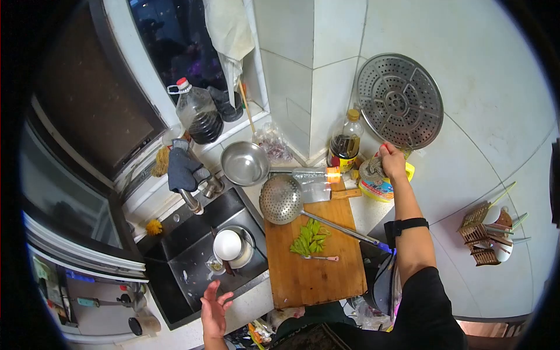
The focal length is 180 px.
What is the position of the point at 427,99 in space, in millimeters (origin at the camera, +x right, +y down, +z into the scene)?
(343, -209, 311)

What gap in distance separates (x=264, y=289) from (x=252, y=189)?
38.4cm

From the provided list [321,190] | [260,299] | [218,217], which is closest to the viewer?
[260,299]

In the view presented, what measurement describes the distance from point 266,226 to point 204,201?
302 millimetres

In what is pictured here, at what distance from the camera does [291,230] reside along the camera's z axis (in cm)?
59.2

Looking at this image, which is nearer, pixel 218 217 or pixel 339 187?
pixel 339 187

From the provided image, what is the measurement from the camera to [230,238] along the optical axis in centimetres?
66.0

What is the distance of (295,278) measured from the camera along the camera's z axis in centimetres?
52.2

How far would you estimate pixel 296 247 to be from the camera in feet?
1.82

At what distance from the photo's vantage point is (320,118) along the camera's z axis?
54.9 centimetres

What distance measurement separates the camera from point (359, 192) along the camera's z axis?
0.61 metres

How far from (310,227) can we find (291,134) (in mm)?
349

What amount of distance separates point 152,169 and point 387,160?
2.556 feet

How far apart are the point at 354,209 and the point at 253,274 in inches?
22.01

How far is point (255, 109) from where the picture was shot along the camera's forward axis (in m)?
0.71

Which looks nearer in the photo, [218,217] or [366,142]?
[366,142]

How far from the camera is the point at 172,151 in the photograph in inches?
14.02

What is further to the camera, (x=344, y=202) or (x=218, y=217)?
(x=218, y=217)

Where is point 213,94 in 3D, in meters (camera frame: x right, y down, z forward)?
(-0.281, -0.325, 0.549)

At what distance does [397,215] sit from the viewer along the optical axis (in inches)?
13.67

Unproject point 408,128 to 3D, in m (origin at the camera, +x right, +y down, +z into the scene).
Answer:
(0.340, -0.157, 0.416)

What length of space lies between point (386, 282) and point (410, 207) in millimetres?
404

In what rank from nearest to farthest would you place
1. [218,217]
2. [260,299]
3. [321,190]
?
[260,299], [321,190], [218,217]
